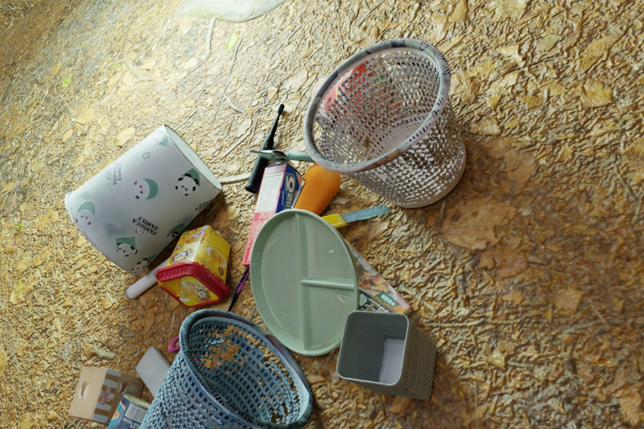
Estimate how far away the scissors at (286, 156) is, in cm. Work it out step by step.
Edges: (250, 152), (309, 155)
Real size across the line of sight ≈ 11.1 cm
Size in the image = √((309 − 250)² + (155 − 152)²) = 59 px
Focal length ≈ 550 px
Distance from the camera = focal length × real size / size in the image = 550 × 11.1 / 59 = 103.5 cm
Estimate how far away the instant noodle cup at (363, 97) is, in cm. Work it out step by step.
Edges: (319, 105), (401, 104)
Real size across the line of sight ≈ 14.6 cm
Size in the image = √((401 − 319)² + (105 − 104)²) = 82 px
Distance from the camera = focal length × real size / size in the image = 550 × 14.6 / 82 = 97.9 cm
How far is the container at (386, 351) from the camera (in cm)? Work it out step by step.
Edges: (340, 344), (435, 361)
Real size across the line of sight ≈ 12.6 cm
Size in the image = √((435 − 340)² + (361 − 344)²) = 97 px
Distance from the camera = focal length × real size / size in the image = 550 × 12.6 / 97 = 71.4 cm
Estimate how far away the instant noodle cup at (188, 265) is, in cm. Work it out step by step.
Edges: (196, 228), (196, 307)
Real size across the line of sight ≈ 15.1 cm
Size in the image = 307 − 228 = 79 px
Distance from the camera = focal length × real size / size in the image = 550 × 15.1 / 79 = 105.1 cm
